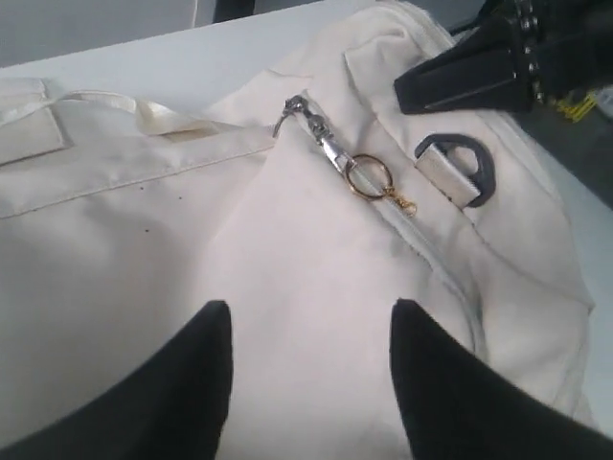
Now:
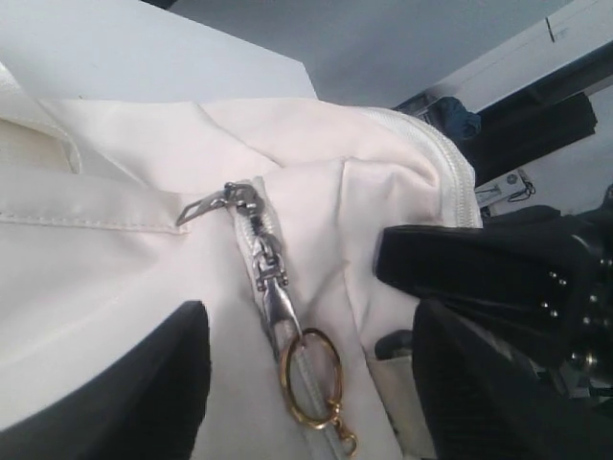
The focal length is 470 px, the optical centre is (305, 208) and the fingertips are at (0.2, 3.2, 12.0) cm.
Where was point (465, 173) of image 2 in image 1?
[421, 17]
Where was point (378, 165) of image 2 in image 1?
[367, 43]
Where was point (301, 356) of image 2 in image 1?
[356, 168]
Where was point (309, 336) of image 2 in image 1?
[360, 158]
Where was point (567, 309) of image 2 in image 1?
[519, 67]
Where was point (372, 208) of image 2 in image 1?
[378, 72]
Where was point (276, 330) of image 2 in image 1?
[336, 161]
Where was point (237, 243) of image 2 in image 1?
[302, 128]
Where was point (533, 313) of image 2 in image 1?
[505, 83]
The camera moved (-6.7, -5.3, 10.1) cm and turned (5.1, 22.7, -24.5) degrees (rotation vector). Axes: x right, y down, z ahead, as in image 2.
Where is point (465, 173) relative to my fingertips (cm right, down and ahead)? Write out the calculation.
Same point in image 1: (421, 17)
Lens distortion: small
With the camera's turn undone = (421, 17) rotated by (-5.1, -22.7, 24.5) degrees = (292, 93)
Parallax in x = 292 - 465 = -173 px
Pixels from centre = 292 - 305 = -13 px
Depth = (focal length * move right - pixels from centre * move ahead) / parallax = (470 * (-6.7) - (-13) * 10.1) / (-173) = (-3149 - (-131.3)) / (-173) = -3017.7 / (-173) = 17.4 cm
Right of the camera = (x - centre x) * depth / focal length = (465 - 305) * 17.4 / 470 = 5.9 cm
Down from the camera = (y - centre y) * depth / focal length = (173 - 208) * 17.4 / 470 = -1.3 cm
Offset = (right, down, depth) - fingertips = (5.9, -1.3, 17.4) - (0.2, 3.2, 12.0) = (5.7, -4.5, 5.4) cm
Would closing now pinch that exact spot? no
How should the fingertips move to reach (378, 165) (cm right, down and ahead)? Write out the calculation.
Same point in image 1: (367, 43)
Lens distortion: small
With the camera's turn undone = (367, 43) rotated by (-5.1, -22.7, 24.5) degrees = (238, 88)
Parallax in x = 238 - 378 = -140 px
Pixels from centre = 238 - 305 = -67 px
Depth = (focal length * move right - pixels from centre * move ahead) / parallax = (470 * (-6.7) - (-67) * 10.1) / (-140) = (-3149 - (-676.7)) / (-140) = -2472.3 / (-140) = 17.7 cm
Right of the camera = (x - centre x) * depth / focal length = (378 - 305) * 17.7 / 470 = 2.7 cm
Down from the camera = (y - centre y) * depth / focal length = (165 - 208) * 17.7 / 470 = -1.6 cm
Offset = (right, down, depth) - fingertips = (2.7, -1.6, 17.7) - (0.2, 3.2, 12.0) = (2.5, -4.8, 5.7) cm
Would closing now pinch that exact spot? no
